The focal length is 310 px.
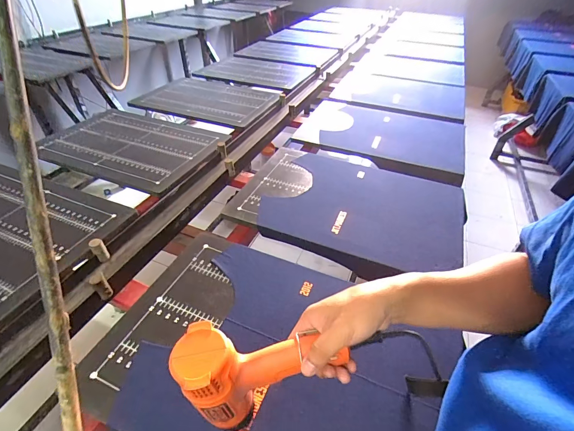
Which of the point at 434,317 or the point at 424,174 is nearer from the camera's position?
the point at 434,317

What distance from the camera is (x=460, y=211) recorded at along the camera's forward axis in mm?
871

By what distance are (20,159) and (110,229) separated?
0.718 meters

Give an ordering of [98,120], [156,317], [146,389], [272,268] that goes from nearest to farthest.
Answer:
[146,389] → [156,317] → [272,268] → [98,120]

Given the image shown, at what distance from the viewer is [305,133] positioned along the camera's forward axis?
1324mm

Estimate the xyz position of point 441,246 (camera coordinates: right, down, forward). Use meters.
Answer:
(0.373, 0.075, 0.754)

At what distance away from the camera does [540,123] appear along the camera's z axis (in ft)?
6.687

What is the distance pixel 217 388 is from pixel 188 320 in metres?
0.310

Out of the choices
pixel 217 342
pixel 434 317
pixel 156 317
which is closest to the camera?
pixel 217 342

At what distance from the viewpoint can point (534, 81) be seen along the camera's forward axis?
2.221m

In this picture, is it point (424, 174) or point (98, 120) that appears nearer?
point (424, 174)

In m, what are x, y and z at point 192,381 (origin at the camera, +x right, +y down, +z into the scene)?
(-0.088, 0.156, 0.294)

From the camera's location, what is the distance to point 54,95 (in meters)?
2.085

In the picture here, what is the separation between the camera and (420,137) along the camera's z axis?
1.267m

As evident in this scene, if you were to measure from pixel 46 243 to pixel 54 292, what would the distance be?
0.085 ft

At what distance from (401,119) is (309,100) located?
1.516 ft

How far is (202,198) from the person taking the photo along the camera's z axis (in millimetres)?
900

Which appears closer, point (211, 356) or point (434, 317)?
point (211, 356)

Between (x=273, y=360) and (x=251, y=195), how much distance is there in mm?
614

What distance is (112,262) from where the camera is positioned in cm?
72.0

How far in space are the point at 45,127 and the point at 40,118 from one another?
0.088m

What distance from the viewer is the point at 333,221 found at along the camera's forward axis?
33.17 inches

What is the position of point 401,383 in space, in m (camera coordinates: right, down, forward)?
(0.189, 0.276, 0.516)
